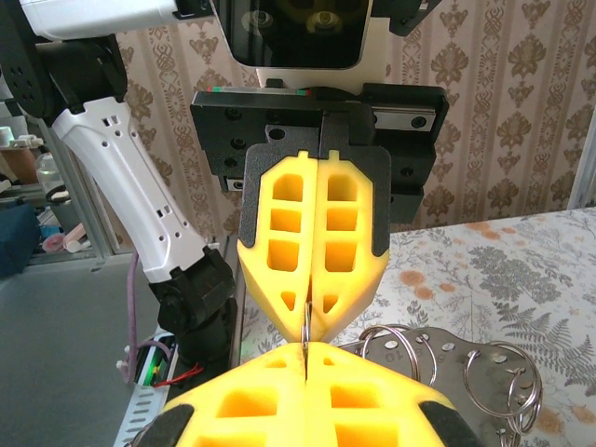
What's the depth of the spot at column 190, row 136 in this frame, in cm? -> Estimated at 67 cm.
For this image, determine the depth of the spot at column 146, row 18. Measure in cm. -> 25 cm or so.
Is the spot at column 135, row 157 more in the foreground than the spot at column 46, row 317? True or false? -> True
